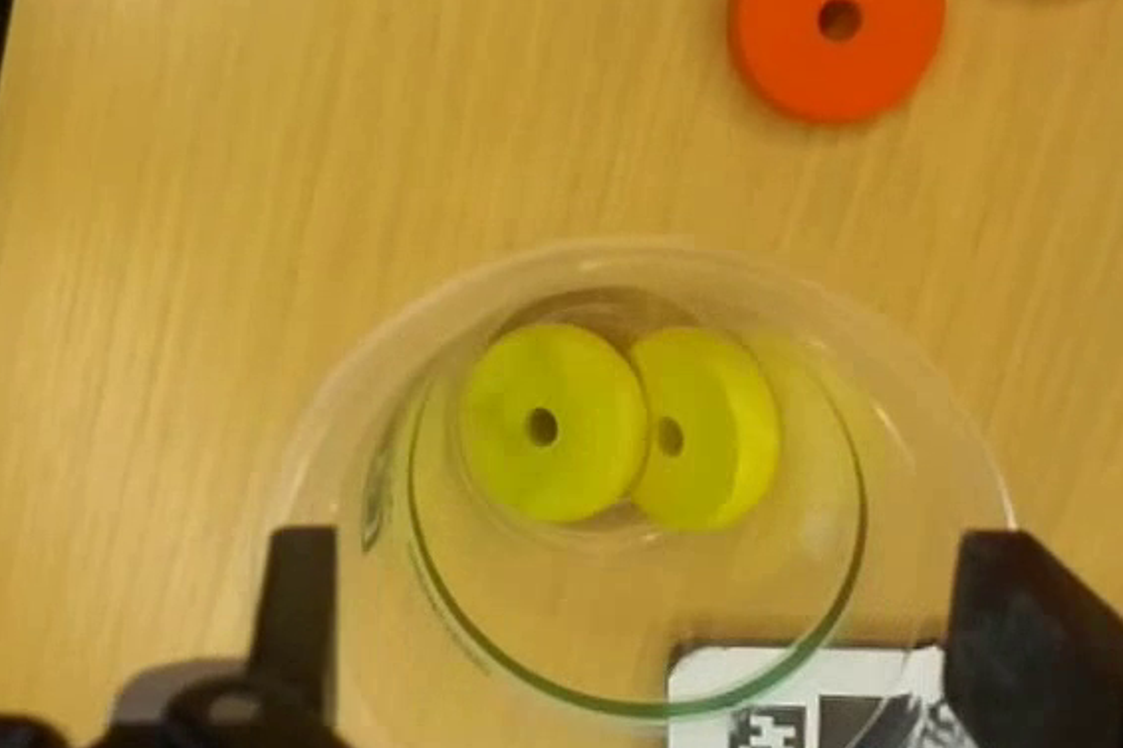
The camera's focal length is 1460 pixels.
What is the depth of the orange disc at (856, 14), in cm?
24.8
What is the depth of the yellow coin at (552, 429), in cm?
28.0
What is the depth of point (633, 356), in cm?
27.5
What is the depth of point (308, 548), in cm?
15.4
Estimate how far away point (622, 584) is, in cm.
29.5
